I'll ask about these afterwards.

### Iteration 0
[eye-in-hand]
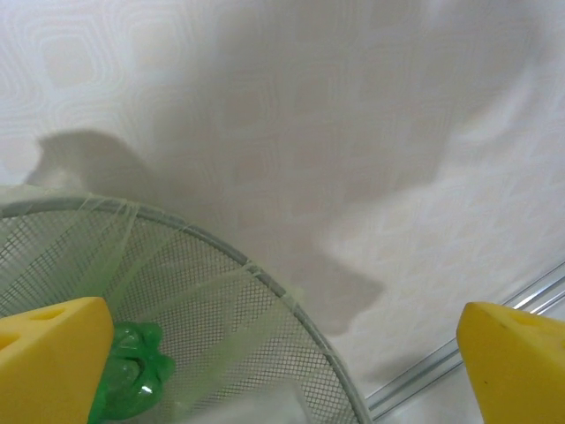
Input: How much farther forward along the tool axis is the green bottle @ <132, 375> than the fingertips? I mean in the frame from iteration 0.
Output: About 73 millimetres.

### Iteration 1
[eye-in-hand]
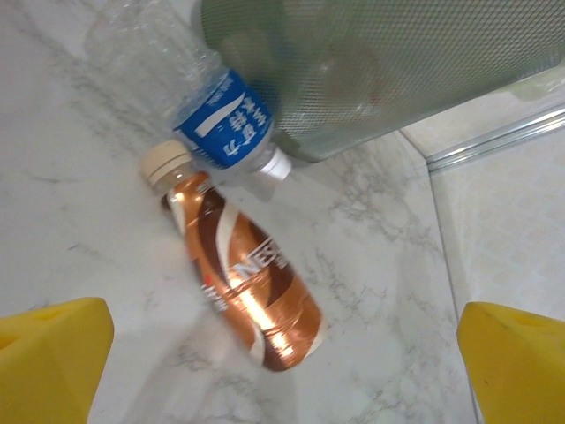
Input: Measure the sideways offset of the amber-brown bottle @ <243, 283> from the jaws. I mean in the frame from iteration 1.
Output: Left 26 millimetres.
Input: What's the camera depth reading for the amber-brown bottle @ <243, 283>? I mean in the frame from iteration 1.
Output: About 209 millimetres.
